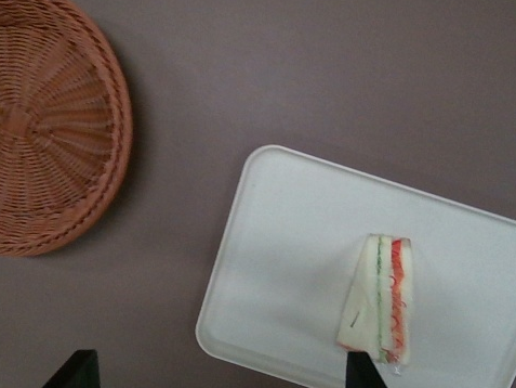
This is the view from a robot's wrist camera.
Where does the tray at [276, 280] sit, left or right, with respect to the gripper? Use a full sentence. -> To bring the tool in line with the tray at [276, 280], nudge it right.
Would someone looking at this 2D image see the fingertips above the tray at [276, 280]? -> No.
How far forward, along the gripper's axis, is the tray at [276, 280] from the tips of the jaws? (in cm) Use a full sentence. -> The gripper's remaining advance to be level with the tray at [276, 280] is 32.8 cm.
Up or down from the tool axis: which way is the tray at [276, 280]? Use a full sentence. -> For pointing at the tray at [276, 280], the required vertical shift in the gripper frame is down.
